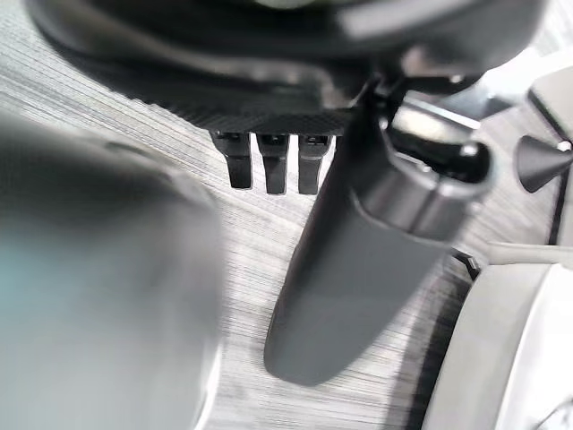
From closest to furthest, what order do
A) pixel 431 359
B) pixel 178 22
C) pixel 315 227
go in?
pixel 178 22 < pixel 315 227 < pixel 431 359

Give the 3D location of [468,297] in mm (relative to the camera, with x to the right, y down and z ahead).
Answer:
(432, 184, 694)

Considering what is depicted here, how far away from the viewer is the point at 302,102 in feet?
0.185

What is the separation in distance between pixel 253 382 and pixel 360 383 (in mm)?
299

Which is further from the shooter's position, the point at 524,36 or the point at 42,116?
the point at 42,116

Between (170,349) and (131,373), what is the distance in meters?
0.018

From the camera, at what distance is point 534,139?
0.979 m

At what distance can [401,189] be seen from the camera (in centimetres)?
4.8

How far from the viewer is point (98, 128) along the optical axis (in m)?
0.468

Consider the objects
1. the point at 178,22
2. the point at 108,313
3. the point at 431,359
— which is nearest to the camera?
the point at 178,22

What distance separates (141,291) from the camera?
11.9 centimetres

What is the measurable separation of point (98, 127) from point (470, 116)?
581 millimetres

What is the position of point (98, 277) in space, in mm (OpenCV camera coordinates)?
(-81, 21, 110)

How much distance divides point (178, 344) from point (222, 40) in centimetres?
13.0

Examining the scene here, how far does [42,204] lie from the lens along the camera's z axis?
0.110 meters

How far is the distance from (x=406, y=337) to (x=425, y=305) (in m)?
0.108

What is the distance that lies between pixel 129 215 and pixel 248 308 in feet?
1.666

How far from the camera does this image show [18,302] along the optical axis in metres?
0.132

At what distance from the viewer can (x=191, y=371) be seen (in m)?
0.133

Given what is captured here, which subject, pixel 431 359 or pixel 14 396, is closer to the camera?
pixel 14 396

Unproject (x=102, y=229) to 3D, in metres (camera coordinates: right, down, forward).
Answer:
(-0.084, 0.002, 0.116)

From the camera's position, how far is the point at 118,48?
1.73 inches

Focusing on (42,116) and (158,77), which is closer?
(158,77)
